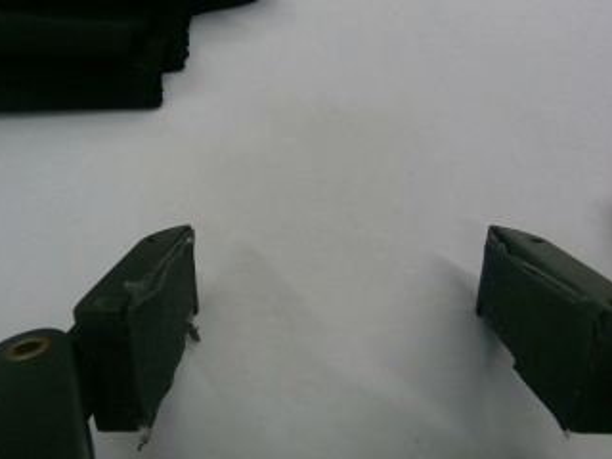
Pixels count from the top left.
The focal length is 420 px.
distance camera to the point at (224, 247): 0.114 m
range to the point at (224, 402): 0.095 m
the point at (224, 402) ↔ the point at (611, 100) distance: 0.161 m
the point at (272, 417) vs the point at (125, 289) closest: The point at (125, 289)
